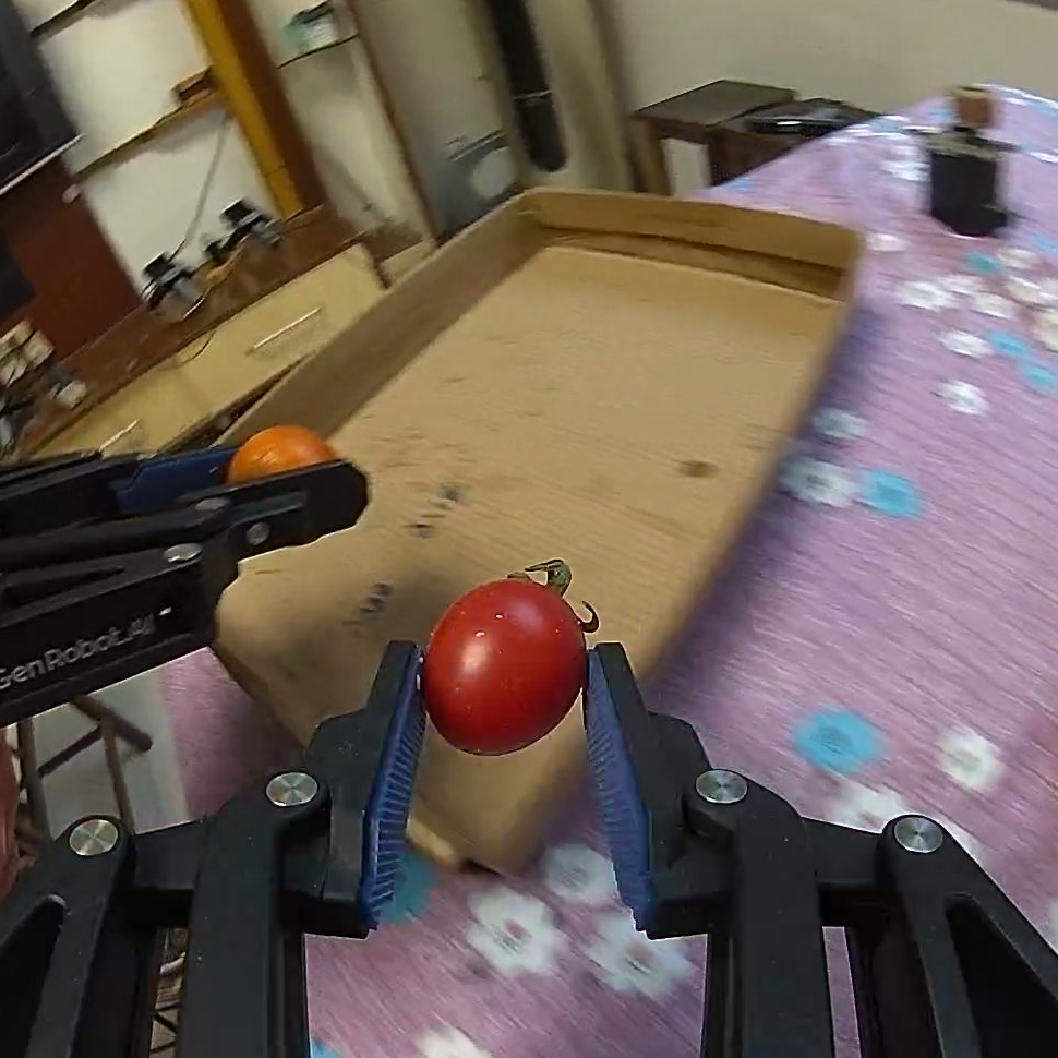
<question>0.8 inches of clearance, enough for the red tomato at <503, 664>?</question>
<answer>no</answer>
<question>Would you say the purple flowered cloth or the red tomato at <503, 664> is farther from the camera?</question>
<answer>the purple flowered cloth</answer>
